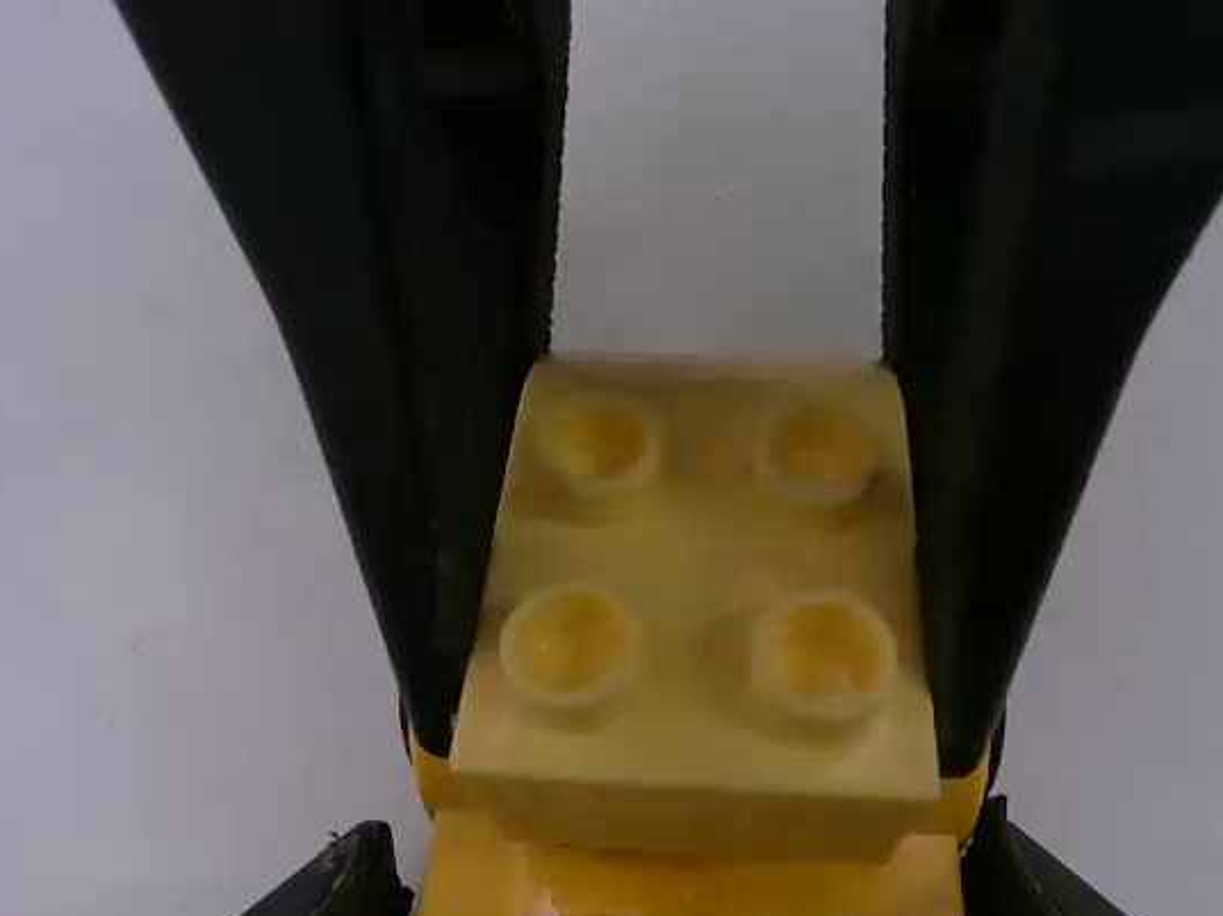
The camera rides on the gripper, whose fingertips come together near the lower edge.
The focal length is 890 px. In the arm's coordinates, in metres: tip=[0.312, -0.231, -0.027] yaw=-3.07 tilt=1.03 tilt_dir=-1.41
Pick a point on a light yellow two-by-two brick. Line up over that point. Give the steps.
Light yellow two-by-two brick: at (695, 559)
Spot straight below the gripper: (666, 878)
Gap right in the image ~ 0.008 m
Gap up in the image ~ 0.015 m
Image right, in the arm's axes = (cos(yaw), sin(yaw)) = (cos(-3.07), sin(-3.07)) = (-0.997, -0.072)
Image up, in the arm's axes = (-sin(yaw), cos(yaw)) = (0.072, -0.997)
Move = gap right * image right + gap up * image up = 0.008 * (-0.997, -0.072) + 0.015 * (0.072, -0.997) = (-0.007, -0.016) m
New position = tip + move = (0.312, -0.231) + (-0.007, -0.016) = (0.305, -0.247) m
Length of the move = sqrt((-0.007)**2 + (-0.016)**2) = 0.017 m
Lined up to begin with (within 0.02 m)? 0.017 < 0.02, so yes
